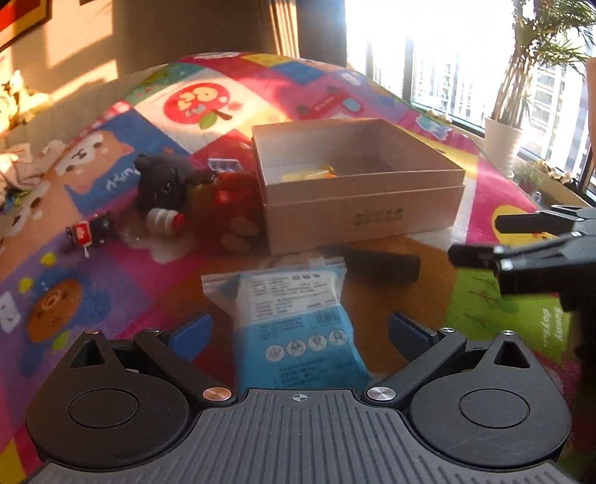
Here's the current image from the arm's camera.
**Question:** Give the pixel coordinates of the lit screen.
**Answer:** I'd need a view that shows the lit screen, and this one doesn't.

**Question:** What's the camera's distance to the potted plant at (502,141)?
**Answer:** Roughly 136.5 cm.

